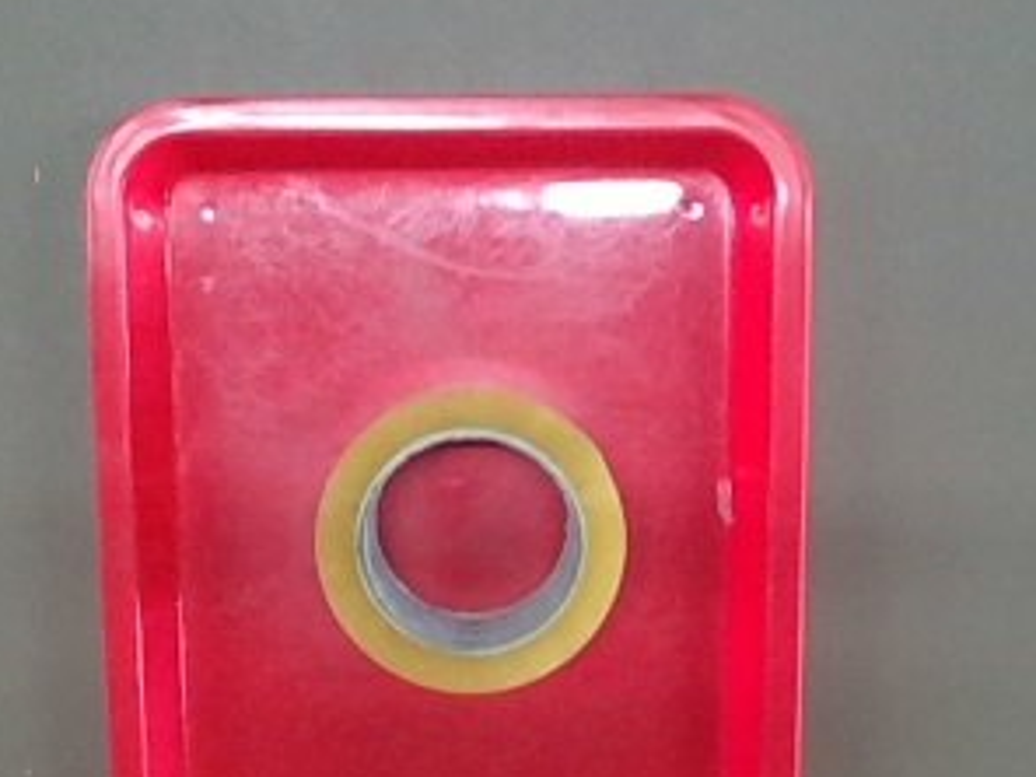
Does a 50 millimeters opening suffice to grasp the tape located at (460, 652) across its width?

No

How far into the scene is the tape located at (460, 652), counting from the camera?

Approximately 0.494 meters

